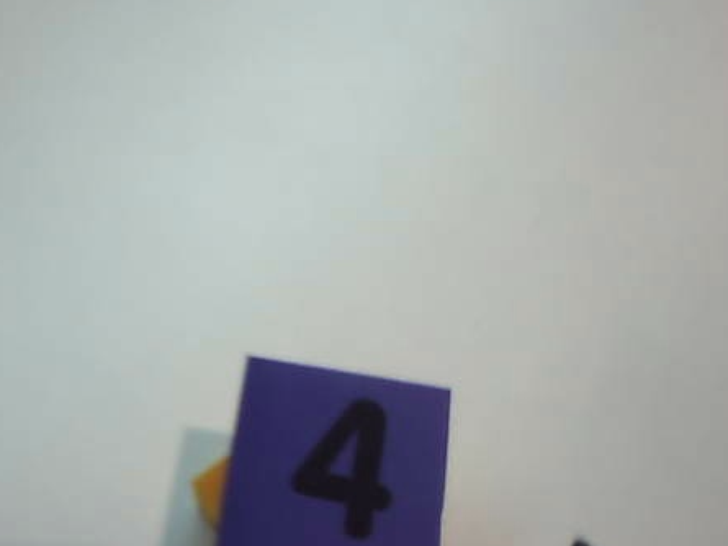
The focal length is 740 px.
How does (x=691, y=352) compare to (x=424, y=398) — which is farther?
(x=691, y=352)

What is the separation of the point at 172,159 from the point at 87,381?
0.098 m

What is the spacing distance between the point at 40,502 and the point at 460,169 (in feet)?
0.697

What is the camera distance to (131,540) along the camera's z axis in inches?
9.80

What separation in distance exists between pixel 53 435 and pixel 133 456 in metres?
0.029

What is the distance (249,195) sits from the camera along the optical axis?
30.7cm

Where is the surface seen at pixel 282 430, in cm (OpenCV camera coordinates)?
(-1.9, 3.7, 17.2)

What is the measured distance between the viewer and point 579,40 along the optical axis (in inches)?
14.70

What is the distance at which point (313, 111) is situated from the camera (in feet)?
1.080

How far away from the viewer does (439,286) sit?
0.306 m

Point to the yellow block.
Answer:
(213, 486)

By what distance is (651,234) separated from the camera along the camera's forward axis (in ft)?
1.097

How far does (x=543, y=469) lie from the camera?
283mm

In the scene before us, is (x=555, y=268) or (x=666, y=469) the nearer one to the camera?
(x=666, y=469)

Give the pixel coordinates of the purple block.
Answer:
(336, 486)

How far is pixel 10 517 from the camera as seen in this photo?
0.245 metres

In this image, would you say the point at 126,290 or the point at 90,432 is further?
the point at 126,290

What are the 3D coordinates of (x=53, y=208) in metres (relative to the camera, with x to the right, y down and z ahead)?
(-0.122, -0.025, 0.290)
